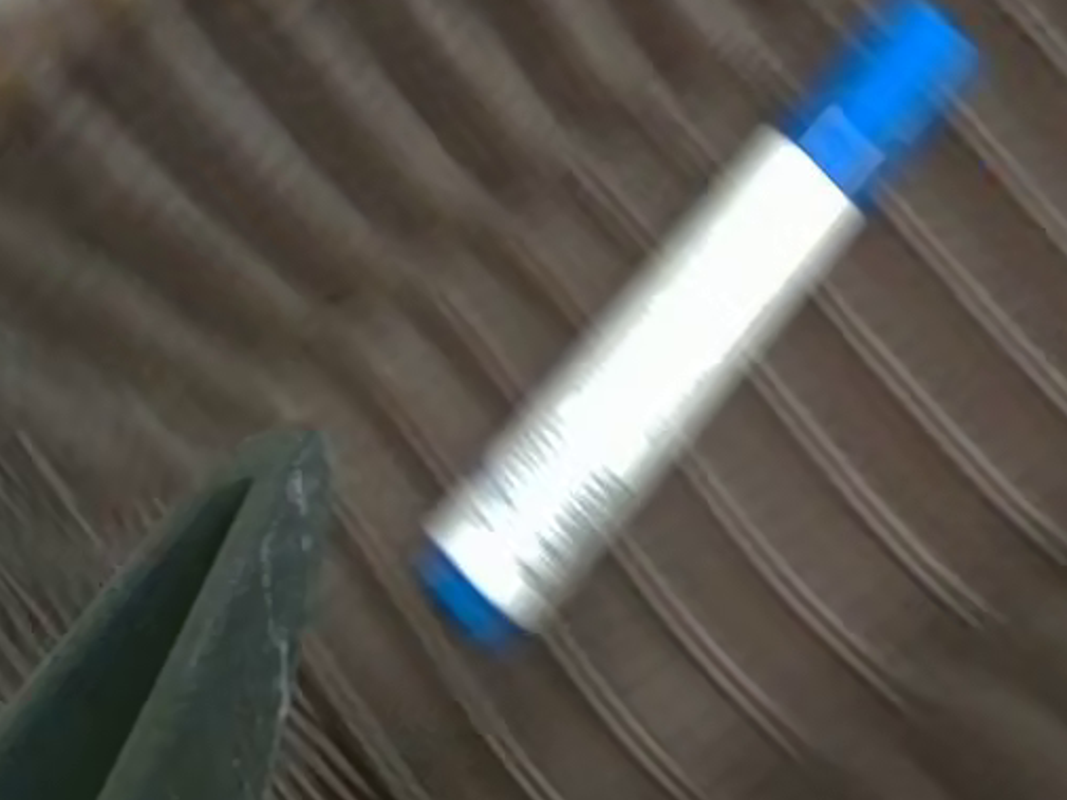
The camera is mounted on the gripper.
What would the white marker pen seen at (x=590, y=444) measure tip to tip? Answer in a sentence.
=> I make the white marker pen seen at (x=590, y=444) about 152 mm.
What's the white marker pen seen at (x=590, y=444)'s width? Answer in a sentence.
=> I'd say 28 mm.
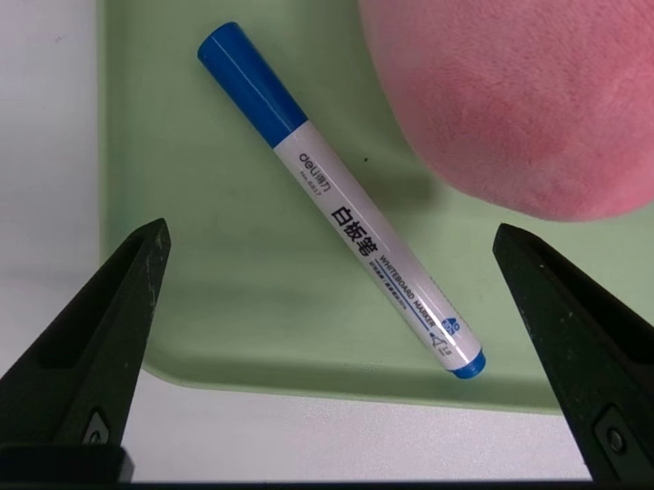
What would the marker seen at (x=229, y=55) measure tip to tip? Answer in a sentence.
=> I make the marker seen at (x=229, y=55) about 143 mm.
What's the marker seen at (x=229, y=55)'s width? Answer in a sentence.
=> I'd say 15 mm.
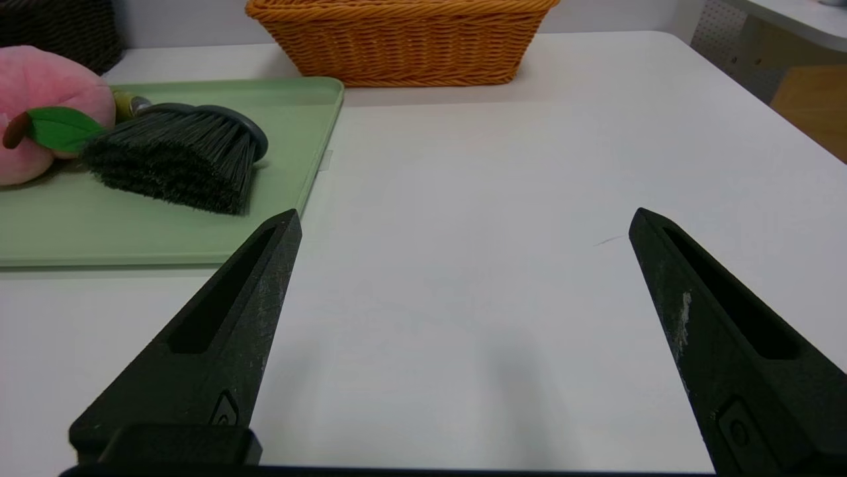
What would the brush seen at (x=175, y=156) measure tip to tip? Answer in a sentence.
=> I make the brush seen at (x=175, y=156) about 106 mm.
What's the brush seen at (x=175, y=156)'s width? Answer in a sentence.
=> I'd say 75 mm.
